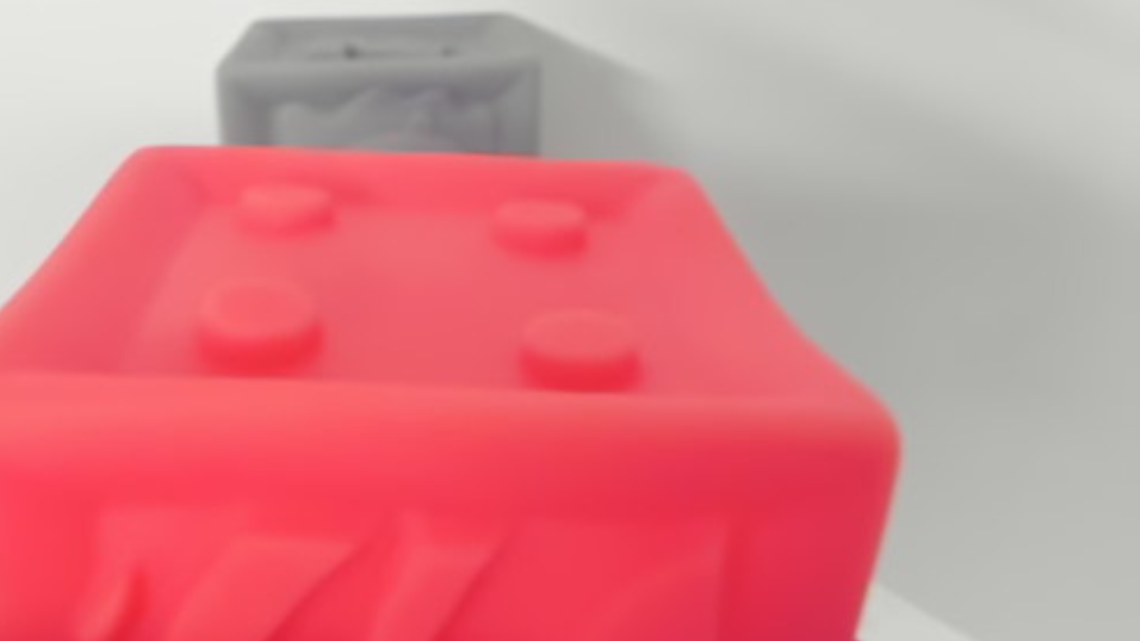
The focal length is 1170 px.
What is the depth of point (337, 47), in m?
0.216
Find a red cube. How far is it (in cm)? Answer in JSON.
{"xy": [342, 444], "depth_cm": 6.7}
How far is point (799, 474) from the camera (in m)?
0.069
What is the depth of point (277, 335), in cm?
7.1
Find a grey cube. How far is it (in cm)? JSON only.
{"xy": [405, 84], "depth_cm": 19.3}
